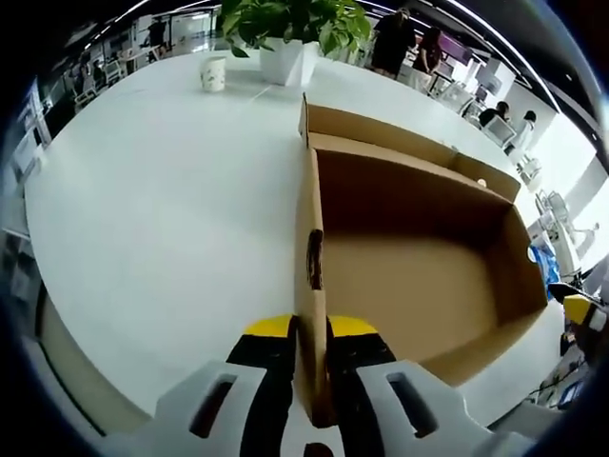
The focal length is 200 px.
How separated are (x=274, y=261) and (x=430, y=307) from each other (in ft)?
0.525

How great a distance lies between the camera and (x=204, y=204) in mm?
192

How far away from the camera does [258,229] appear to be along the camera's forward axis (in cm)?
18.8

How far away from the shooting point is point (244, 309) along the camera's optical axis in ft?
0.483

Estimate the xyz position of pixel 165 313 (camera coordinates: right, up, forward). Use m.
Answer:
(-0.128, -0.076, 0.128)

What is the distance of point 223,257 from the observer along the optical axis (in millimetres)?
167

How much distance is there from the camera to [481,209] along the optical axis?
0.177 m

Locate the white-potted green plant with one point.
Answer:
(285, 37)

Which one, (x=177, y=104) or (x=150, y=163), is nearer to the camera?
(x=150, y=163)

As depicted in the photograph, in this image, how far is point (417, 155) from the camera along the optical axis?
0.285 metres

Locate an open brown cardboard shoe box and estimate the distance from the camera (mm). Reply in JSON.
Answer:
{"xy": [419, 277], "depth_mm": 179}

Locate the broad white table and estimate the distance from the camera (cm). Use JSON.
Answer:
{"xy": [142, 209], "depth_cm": 17.2}

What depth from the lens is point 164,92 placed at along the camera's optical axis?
34.8 centimetres

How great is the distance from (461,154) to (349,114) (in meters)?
0.217

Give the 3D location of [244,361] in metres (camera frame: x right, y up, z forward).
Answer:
(-0.027, -0.054, 0.064)

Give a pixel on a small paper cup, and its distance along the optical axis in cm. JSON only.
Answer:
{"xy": [213, 73], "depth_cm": 30.5}

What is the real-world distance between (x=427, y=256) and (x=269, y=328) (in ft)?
0.594

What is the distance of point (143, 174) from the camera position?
0.649ft

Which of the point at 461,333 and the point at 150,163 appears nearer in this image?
the point at 461,333

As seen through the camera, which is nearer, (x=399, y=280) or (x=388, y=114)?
(x=399, y=280)

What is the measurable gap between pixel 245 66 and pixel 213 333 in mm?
740
